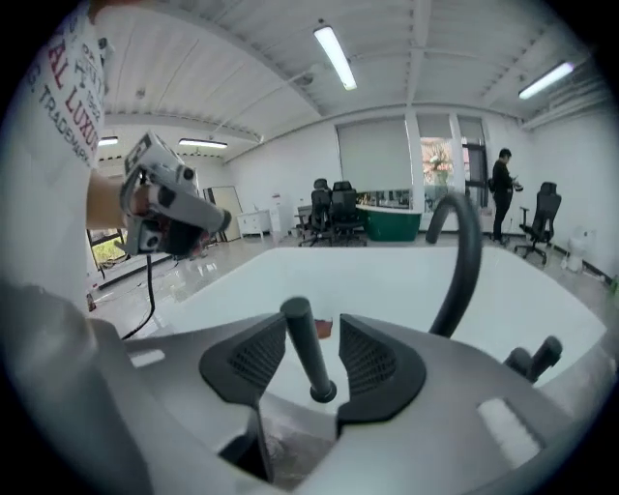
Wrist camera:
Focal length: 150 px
A string stretched from the surface at (262, 218) to the surface at (376, 141) would measure 3.5 metres.
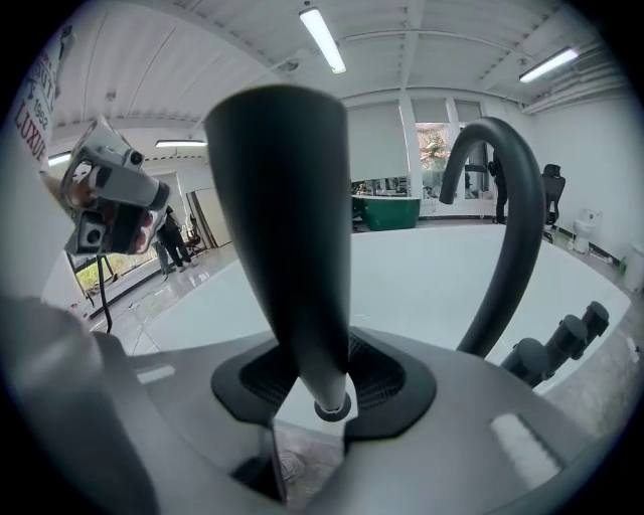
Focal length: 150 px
A string stretched from the surface at (373, 206) to the surface at (395, 170) would measure 1.2 metres.
